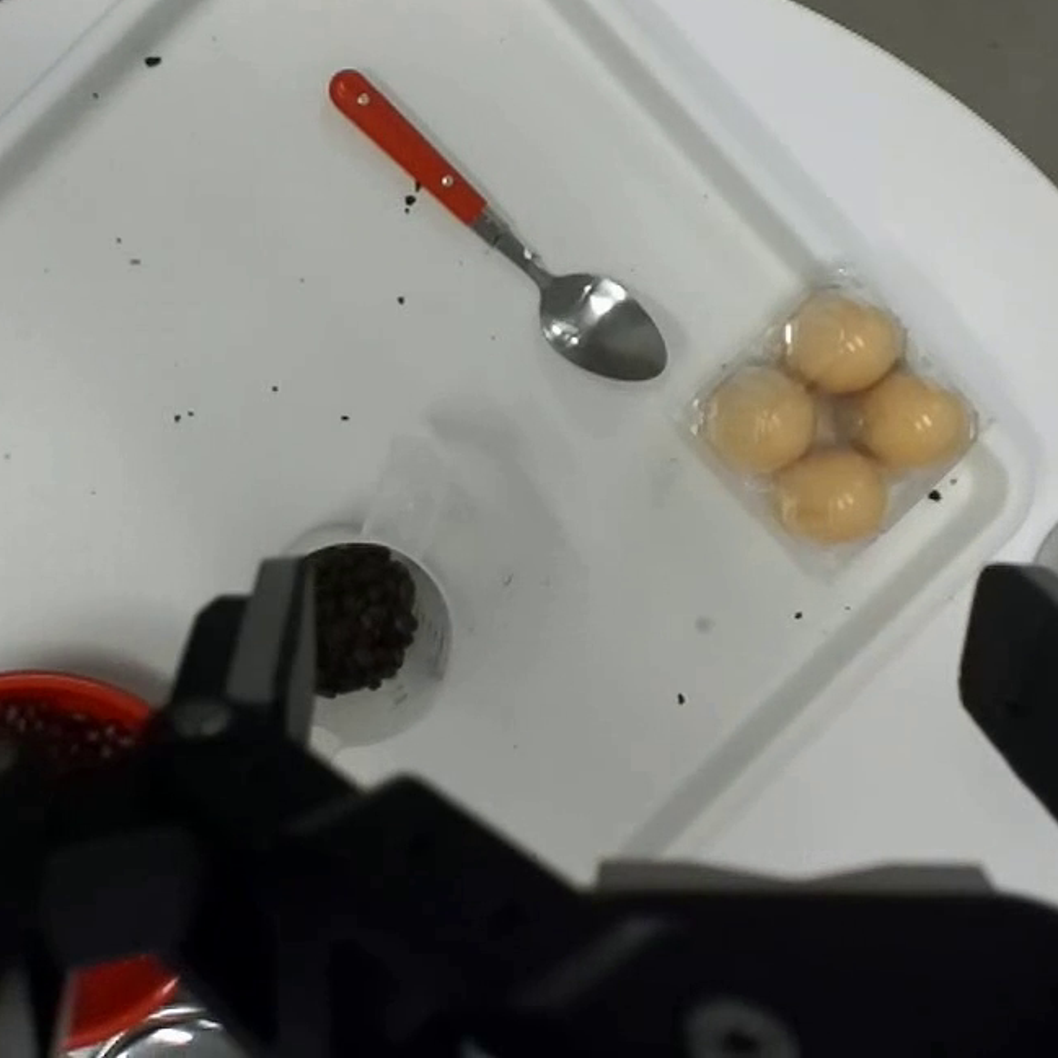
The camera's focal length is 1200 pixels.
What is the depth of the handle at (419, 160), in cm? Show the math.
Actual span: about 8.7 cm
Opposite edges: (335, 75), (476, 217)
Span in the image = sqrt((476 - 335)^2 + (217 - 75)^2) = 200 px
Depth = focal length * actual span / span in the image = 1200 * 8.7 / 200 = 52.2 cm
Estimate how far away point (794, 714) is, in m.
0.573
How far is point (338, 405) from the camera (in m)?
0.544
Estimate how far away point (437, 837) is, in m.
0.093
